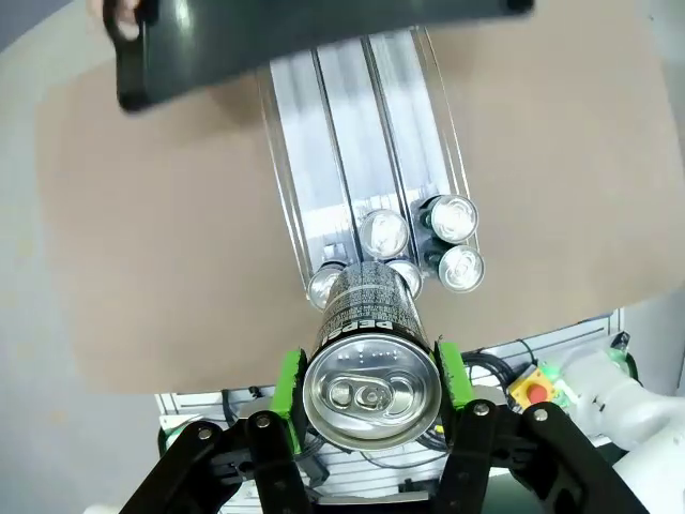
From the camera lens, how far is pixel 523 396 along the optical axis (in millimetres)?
651

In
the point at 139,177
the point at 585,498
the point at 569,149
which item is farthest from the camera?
the point at 139,177

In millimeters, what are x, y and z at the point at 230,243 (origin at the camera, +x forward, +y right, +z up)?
(559, -165, 27)

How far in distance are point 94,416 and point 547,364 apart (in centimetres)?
191.0

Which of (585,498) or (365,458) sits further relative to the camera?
(365,458)

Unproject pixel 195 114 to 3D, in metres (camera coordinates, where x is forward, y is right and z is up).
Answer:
(0.533, -0.223, 0.225)

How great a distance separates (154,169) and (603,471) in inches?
24.80

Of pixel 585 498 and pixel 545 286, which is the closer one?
pixel 585 498

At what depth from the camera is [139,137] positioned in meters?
0.543

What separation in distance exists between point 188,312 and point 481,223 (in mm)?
466

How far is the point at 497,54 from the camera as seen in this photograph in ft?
1.628

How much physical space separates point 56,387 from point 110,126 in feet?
5.554

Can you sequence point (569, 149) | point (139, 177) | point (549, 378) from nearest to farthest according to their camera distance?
point (569, 149)
point (139, 177)
point (549, 378)

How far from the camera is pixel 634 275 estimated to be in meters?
0.532

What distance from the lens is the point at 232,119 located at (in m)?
0.532

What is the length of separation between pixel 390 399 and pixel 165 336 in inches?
22.12

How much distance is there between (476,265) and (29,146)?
1.511m

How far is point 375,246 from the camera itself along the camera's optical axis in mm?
406

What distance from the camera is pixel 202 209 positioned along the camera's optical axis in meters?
0.554

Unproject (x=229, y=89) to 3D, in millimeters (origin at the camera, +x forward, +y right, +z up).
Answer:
(525, -168, 258)

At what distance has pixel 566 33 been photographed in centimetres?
48.2

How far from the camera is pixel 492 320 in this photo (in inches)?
21.88
